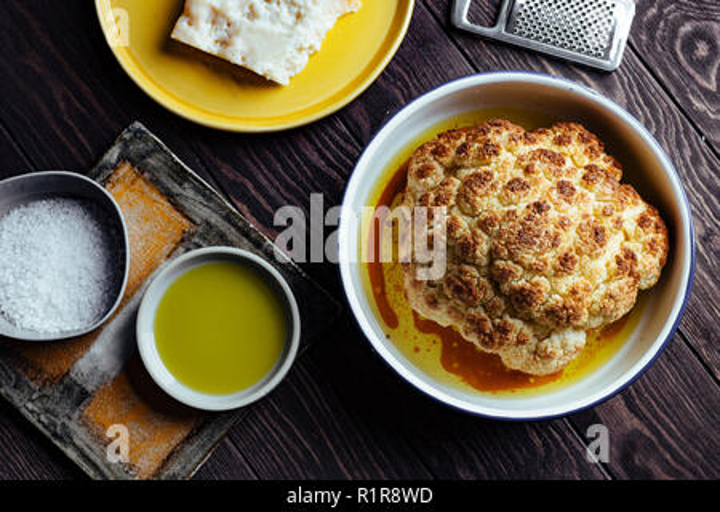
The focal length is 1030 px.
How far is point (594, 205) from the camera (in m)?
0.598
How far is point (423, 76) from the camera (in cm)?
68.0
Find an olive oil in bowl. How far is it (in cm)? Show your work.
Pixel: (218, 328)
Opposite edges: (157, 383), (279, 272)
Span in the image = √((279 - 157)² + (383 - 272)²) = 165 px
Physical span ≈ 10.4 cm
Depth = focal length · physical span / span in the image = 1030 · 10.4 / 165 = 64.9 cm
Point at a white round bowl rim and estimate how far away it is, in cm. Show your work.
Pixel: (684, 234)
Opposite edges: (367, 148), (664, 343)
Span in the image = √((664 - 367)² + (343 - 148)²) = 355 px
Physical span ≈ 21.1 cm
Depth = focal length · physical span / span in the image = 1030 · 21.1 / 355 = 61.2 cm
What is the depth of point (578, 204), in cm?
59.4
